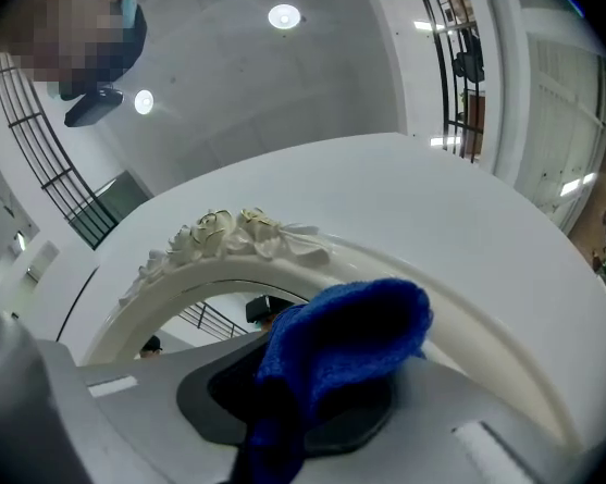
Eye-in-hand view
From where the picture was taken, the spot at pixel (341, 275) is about 10.3 centimetres away.
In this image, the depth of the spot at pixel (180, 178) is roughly 369.5 centimetres.
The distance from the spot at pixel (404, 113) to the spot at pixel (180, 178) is 560.2 centimetres.
